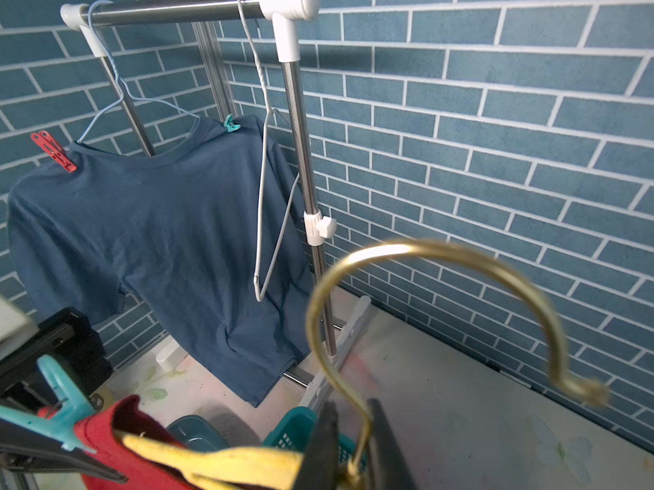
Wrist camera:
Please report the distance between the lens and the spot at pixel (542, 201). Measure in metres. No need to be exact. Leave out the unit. 0.41
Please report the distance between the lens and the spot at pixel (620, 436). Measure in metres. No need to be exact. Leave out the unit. 0.51
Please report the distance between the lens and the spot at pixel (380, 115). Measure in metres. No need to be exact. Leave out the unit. 0.51
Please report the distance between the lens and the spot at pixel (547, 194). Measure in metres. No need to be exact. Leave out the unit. 0.40
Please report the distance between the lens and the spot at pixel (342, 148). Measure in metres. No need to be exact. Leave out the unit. 0.60
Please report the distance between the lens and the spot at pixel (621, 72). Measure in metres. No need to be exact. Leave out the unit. 0.30
